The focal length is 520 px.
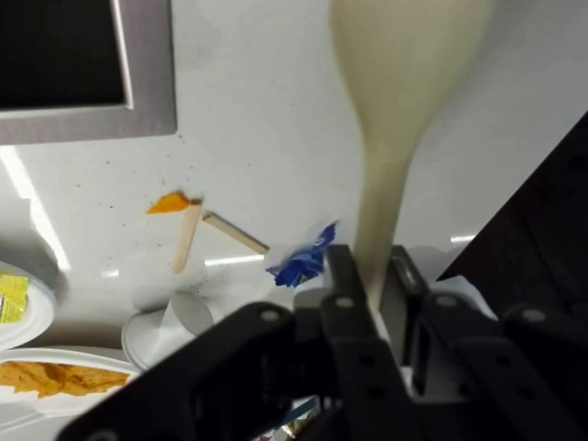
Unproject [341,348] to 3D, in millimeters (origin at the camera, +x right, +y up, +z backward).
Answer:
(9, -25, -102)

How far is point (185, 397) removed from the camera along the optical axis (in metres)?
0.09

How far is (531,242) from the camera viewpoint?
4.955 ft

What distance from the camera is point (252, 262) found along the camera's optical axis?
0.33m

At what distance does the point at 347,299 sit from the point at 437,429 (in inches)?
1.77

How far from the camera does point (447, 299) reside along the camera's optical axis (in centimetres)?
13.2

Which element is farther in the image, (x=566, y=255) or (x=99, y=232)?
(x=566, y=255)

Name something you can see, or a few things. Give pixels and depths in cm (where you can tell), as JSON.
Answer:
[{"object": "white spoon", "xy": [389, 133]}, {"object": "bench", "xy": [264, 104], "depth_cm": 21.3}, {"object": "wooden stick", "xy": [188, 237], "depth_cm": 28.8}]

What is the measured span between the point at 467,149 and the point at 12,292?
9.79 inches

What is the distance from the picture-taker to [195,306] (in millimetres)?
346

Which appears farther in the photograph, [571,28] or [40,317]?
[40,317]

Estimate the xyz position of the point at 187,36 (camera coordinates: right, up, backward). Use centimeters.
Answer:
(-3.6, 6.3, -17.7)

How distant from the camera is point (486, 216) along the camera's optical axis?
34.3 cm

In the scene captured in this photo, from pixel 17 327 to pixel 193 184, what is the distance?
0.524 ft

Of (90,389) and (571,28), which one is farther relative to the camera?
(90,389)

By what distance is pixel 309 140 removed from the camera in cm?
24.0

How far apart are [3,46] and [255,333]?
131mm

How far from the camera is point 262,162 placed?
0.25 metres
